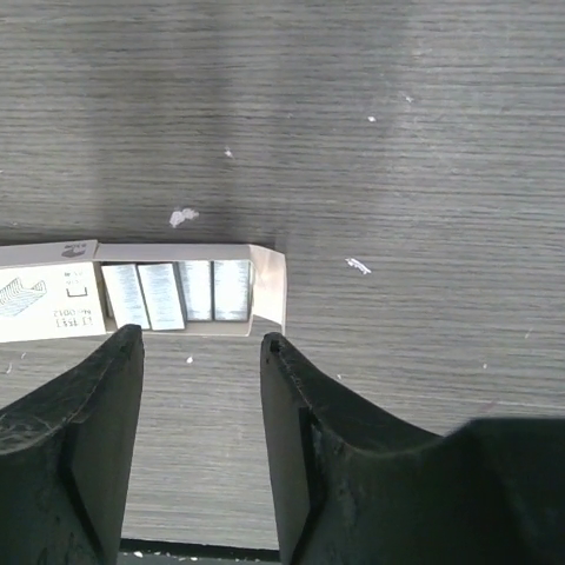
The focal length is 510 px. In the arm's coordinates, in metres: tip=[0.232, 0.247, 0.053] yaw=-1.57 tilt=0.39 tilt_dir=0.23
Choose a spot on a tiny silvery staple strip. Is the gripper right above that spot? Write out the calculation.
Tiny silvery staple strip: at (160, 281)
Spot straight below the gripper: (209, 289)
Gap right in the picture: about -0.016 m
Gap up in the picture: about 0.004 m
Picture right, in the arm's axes = (cos(yaw), sin(yaw)) = (cos(-1.57), sin(-1.57)) = (0.001, -1.000)
Picture up, in the arm's axes = (-sin(yaw), cos(yaw)) = (1.000, 0.001)
Move = gap right * picture right + gap up * picture up = -0.016 * (0.001, -1.000) + 0.004 * (1.000, 0.001) = (0.004, 0.016) m
Goal = tip + move = (0.232, 0.247) + (0.004, 0.016) = (0.236, 0.263) m
Distance to move = sqrt(0.004^2 + 0.016^2) = 0.016 m
Lined up (within 0.02 m)? 0.016 < 0.02, so yes
